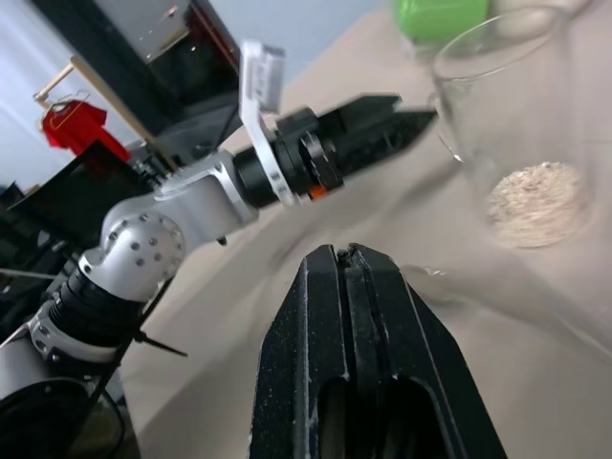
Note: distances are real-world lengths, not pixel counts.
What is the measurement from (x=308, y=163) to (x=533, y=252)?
0.505ft

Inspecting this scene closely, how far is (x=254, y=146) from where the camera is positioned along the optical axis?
269 millimetres

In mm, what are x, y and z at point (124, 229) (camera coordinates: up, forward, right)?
(0, 269, -126)

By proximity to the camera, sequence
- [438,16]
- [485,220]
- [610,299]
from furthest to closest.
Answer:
[438,16] → [485,220] → [610,299]

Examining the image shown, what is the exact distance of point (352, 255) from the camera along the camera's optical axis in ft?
0.288

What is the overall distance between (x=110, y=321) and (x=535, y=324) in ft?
0.906

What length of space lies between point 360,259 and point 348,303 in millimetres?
16

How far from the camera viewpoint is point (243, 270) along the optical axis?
0.377 metres

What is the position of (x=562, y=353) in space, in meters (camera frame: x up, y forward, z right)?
(-0.061, 0.183, 0.129)

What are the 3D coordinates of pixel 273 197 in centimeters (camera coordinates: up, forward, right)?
(2.4, 28.7, -2.0)

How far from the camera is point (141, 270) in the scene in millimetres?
272

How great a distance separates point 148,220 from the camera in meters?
0.273

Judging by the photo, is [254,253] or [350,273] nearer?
[350,273]

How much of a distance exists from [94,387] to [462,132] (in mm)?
310

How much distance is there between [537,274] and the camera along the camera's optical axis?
21.8 centimetres

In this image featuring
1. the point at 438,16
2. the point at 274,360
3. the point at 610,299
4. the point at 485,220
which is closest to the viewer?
the point at 274,360

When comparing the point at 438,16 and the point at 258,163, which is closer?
the point at 258,163

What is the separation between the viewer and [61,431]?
0.839 ft

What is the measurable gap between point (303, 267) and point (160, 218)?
0.224 m

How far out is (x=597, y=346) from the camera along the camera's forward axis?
0.177 meters

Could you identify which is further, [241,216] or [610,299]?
[241,216]

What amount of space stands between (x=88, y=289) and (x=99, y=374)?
0.224ft

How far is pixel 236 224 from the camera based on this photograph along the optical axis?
29.9cm
